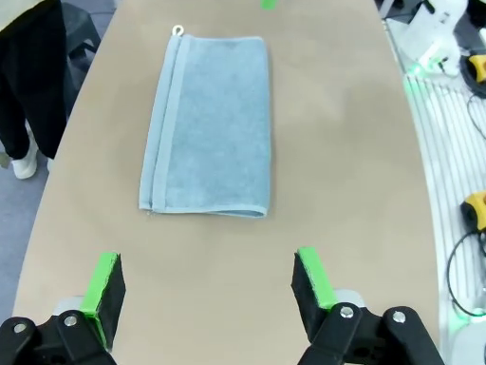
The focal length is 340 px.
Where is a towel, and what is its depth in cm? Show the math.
Pixel: (207, 147)
Endpoints: (150, 122), (270, 128)
Size in the image = sqrt((270 - 150)^2 + (128 - 122)^2) = 120 px
True size: about 18.2 cm
Distance from the camera = focal length * true size / size in the image = 340 * 18.2 / 120 = 51.6 cm
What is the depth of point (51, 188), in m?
0.463
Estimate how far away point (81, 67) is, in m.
1.514
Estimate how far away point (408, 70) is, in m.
0.798
